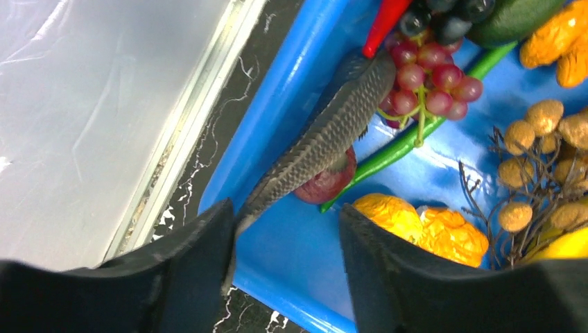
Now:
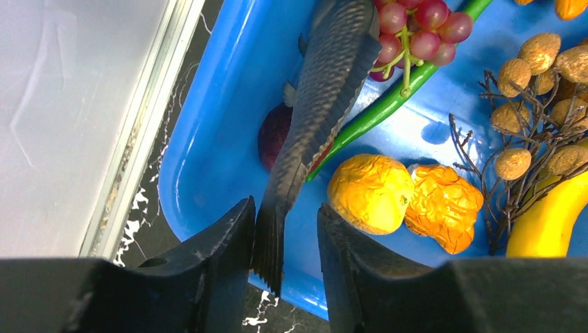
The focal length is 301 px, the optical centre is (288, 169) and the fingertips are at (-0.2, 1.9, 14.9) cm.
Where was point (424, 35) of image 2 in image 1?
[438, 94]
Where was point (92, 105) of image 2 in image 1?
[136, 129]
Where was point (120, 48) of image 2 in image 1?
[166, 81]
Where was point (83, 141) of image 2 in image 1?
[123, 159]
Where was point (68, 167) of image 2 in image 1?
[108, 182]
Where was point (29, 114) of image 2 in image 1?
[87, 139]
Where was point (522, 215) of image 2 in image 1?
[527, 261]
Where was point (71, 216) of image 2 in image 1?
[102, 225]
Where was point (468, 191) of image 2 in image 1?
[473, 236]
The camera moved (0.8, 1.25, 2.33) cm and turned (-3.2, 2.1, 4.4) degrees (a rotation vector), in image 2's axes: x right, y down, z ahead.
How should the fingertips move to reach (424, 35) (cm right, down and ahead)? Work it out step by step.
In image 1: (438, 94)
Lens distortion: small
Corrected for the turn = (438, 94) rotated by (3.2, -2.1, -4.4) degrees = (420, 66)
Disparity in y = 66 − 35 = 31 px
Pixels from centre = 66 − 169 = -103 px
Depth = (focal length × move down − pixels from centre × move ahead) ÷ disparity = (301 × 1.25 − (-103) × 2.33) ÷ 31 = (376.25 − (-239.99)) ÷ 31 = 616.24 ÷ 31 = 19.9 cm
Right of the camera ≈ 9.1 cm
Down from the camera ≈ -9.0 cm
Offset = (right, down, depth) − fingertips = (9.1, -9.0, 19.9) − (-0.2, 1.9, 14.9) = (9.3, -10.9, 5.0) cm
Between the fingers? no
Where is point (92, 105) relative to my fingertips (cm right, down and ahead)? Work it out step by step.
In image 1: (136, 129)
Lens distortion: small
Corrected for the turn = (136, 129) rotated by (3.2, -2.1, -4.4) degrees = (117, 123)
Disparity in x = 117 − 92 = 25 px
Pixels from centre = 117 − 288 = -171 px
Depth = (focal length × move right − pixels from centre × move ahead) ÷ disparity = (301 × 0.8 − (-171) × 2.33) ÷ 25 = (240.8 − (-398.43)) ÷ 25 = 639.23 ÷ 25 = 25.6 cm
Right of the camera ≈ -16.9 cm
Down from the camera ≈ -5.5 cm
Offset = (right, down, depth) − fingertips = (-16.9, -5.5, 25.6) − (-0.2, 1.9, 14.9) = (-16.7, -7.4, 10.7) cm
Between the fingers? no
